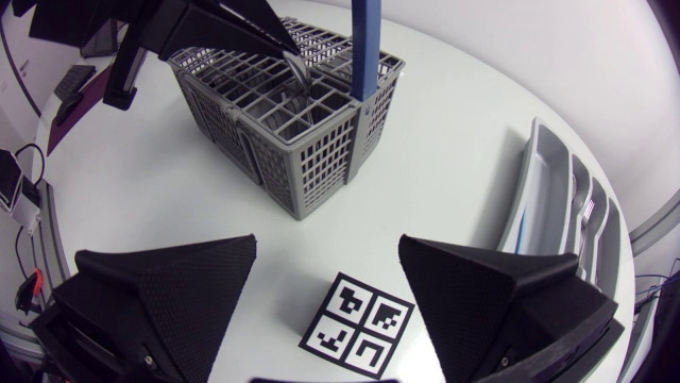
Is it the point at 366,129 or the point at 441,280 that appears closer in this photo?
the point at 441,280

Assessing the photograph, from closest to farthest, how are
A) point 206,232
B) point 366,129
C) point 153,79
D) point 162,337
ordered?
1. point 162,337
2. point 366,129
3. point 206,232
4. point 153,79

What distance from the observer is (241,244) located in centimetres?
8.8

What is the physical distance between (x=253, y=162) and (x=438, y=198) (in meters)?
0.204

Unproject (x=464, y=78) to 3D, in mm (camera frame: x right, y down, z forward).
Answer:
(276, -208, 410)

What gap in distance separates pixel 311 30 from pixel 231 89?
12.3 cm

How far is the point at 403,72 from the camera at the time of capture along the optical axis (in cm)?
39.5

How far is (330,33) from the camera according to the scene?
0.744ft

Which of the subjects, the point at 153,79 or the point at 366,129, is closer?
the point at 366,129

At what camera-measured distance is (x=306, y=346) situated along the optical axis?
0.129 meters

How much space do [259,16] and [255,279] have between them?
0.210m

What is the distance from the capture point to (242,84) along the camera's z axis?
0.575ft

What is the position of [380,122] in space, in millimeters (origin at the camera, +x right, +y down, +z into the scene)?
(53, -59, 243)

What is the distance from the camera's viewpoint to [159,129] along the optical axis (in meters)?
0.308

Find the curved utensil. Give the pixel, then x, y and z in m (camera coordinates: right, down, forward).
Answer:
(305, 77), at (-0.017, -0.068, 0.151)

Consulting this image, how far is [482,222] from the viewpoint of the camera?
0.243 metres

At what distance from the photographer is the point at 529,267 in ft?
0.134

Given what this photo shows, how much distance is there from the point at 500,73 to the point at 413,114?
368mm

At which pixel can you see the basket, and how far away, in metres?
[319,160], 0.177 metres
